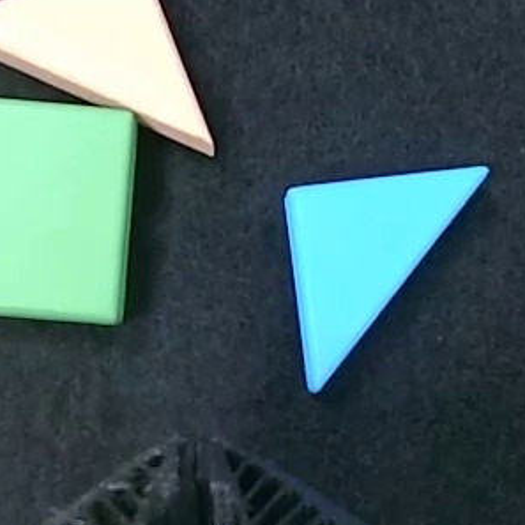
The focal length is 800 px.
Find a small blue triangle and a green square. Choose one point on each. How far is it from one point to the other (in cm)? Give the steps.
Small blue triangle: pixel (361, 234), depth ≈ 13.5 cm
Green square: pixel (20, 218), depth ≈ 13.5 cm
Difference in the image plane ≈ 5.7 cm
Depth difference = 13.5 - 13.5 = 0.0 cm
Straight-line distance = sqrt(difference in the image plane^2 + depth difference^2) = sqrt(5.7^2 + 0.0^2) = 5.7 cm
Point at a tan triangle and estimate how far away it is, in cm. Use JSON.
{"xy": [85, 32], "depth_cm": 13.7}
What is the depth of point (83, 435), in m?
0.140
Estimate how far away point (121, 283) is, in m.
0.136
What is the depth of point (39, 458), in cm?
14.0
